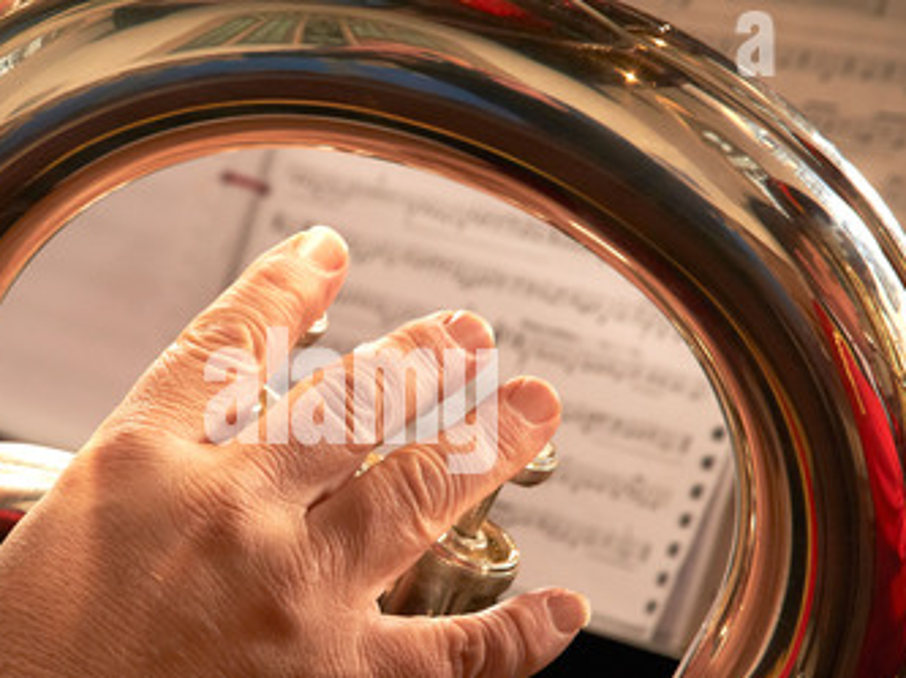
the sheet music near [550, 336] camera distance (centimeters) = 67.4
